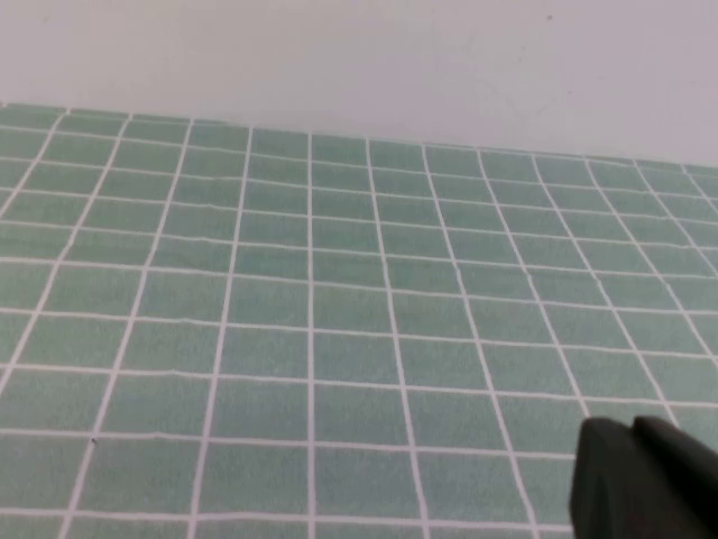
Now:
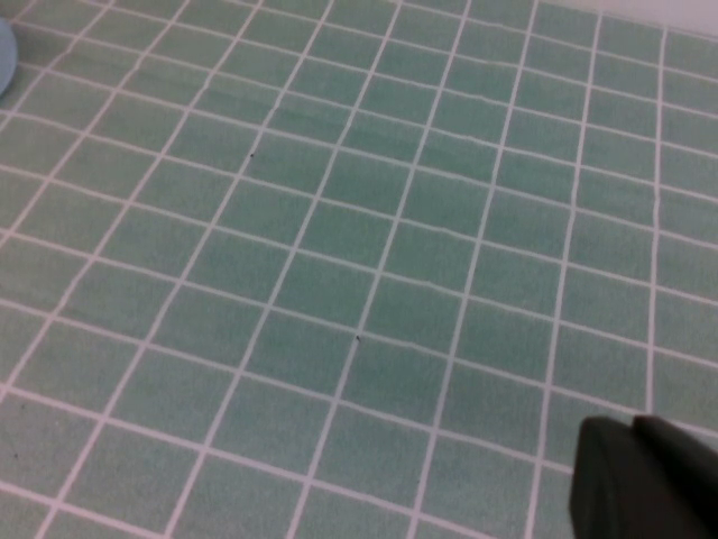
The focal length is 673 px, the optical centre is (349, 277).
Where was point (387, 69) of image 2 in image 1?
[110, 192]
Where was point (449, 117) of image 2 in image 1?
[179, 224]
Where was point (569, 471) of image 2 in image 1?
[346, 519]
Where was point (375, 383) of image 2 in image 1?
[118, 484]
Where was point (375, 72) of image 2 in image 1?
[97, 196]
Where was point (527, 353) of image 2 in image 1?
[286, 416]
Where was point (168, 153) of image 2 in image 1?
out of view
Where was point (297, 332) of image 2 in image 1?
[17, 450]
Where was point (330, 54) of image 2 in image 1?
[46, 185]
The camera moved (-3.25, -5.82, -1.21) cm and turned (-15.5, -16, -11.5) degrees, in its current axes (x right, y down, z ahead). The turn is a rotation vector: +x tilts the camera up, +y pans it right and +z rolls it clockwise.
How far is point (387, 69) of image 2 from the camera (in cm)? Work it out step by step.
In image 1: (110, 192)
Lens distortion: small
Without the rotation = (110, 192) rotated by (15.5, 16, 11.5) degrees = (337, -24)
Shift in y = -24 - 69 = -93 px
Pixels from centre = -24 - 277 = -301 px
Depth = (focal length × move down - pixels from centre × move ahead) / shift = (673 × (-5.82) - (-301) × (-1.21)) / (-93) = (-3916.86 - 364.21) / (-93) = -4281.07 / (-93) = 46.0 cm
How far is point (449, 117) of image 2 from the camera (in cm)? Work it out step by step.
In image 1: (179, 224)
Lens distortion: small
Without the rotation = (179, 224) rotated by (15.5, 16, 11.5) degrees = (399, 21)
Shift in y = 21 - 117 = -96 px
Pixels from centre = 21 - 277 = -256 px
Depth = (focal length × move down - pixels from centre × move ahead) / shift = (673 × (-5.82) - (-256) × (-1.21)) / (-96) = (-3916.86 - 309.76) / (-96) = -4226.62 / (-96) = 44.0 cm
